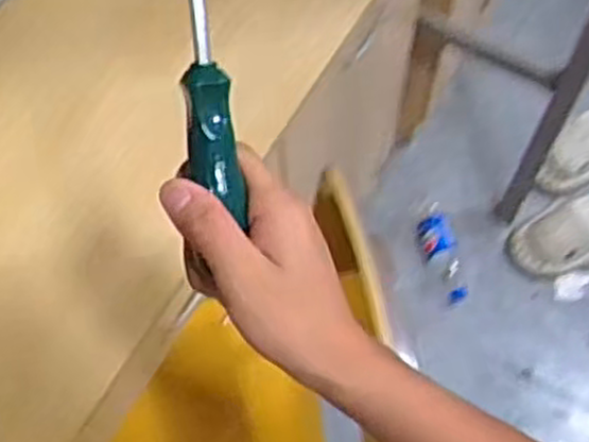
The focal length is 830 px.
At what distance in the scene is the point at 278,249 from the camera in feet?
1.246

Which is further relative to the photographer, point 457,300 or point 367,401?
point 457,300

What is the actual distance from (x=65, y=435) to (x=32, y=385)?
56mm

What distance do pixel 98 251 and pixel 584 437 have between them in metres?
0.937

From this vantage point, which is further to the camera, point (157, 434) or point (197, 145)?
point (157, 434)

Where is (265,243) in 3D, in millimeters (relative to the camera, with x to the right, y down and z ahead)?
(-13, 11, 382)

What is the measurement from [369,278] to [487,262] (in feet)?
2.590

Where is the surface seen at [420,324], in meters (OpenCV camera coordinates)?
(0.240, 0.197, 1.551)

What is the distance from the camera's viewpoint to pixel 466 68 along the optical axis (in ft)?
5.284

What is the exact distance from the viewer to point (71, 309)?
30.14 inches

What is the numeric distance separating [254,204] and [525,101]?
1.333m

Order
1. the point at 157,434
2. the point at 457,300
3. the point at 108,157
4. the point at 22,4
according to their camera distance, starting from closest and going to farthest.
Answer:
the point at 108,157 < the point at 22,4 < the point at 157,434 < the point at 457,300

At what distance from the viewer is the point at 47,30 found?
893 millimetres

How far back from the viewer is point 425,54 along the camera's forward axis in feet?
4.536

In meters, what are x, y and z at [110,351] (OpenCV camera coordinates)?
(-0.169, 0.120, 0.768)

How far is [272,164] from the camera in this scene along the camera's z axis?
0.955 meters

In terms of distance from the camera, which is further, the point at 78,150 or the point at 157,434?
the point at 157,434

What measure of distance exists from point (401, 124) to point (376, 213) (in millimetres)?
179

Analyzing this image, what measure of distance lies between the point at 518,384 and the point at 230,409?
64.5 centimetres

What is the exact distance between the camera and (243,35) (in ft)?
3.177

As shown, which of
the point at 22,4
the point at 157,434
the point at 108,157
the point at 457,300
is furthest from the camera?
the point at 457,300

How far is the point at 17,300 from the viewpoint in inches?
30.55

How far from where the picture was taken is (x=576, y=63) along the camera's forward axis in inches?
46.99
